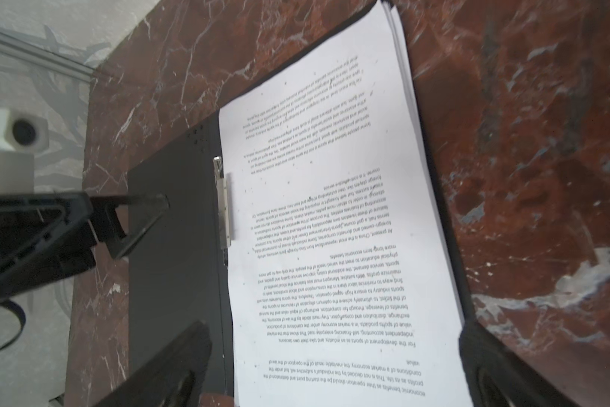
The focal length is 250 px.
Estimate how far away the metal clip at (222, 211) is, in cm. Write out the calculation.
Real size ≈ 10.5 cm
Opposite edges: (218, 156), (226, 247)
Apparent size = √((226 - 218)² + (247 - 156)²) = 91 px
Distance from the camera = focal length · real size / apparent size = 250 · 10.5 / 91 = 28.8 cm
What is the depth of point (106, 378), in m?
0.42
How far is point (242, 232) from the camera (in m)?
0.27
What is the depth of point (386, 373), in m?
0.18
